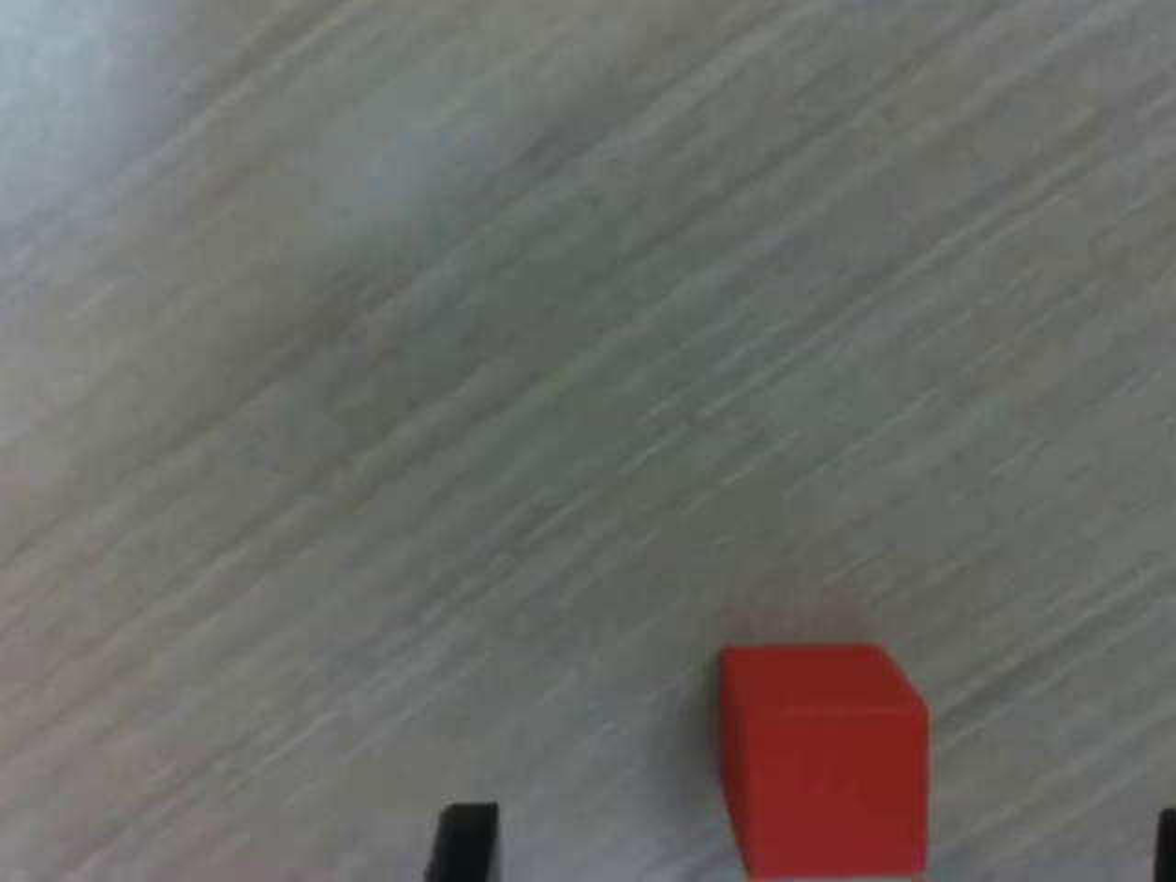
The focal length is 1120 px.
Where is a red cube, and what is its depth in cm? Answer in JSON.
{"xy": [822, 757], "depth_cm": 15.6}
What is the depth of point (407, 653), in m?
0.181
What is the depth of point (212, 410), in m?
0.174
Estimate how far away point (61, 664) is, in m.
0.181
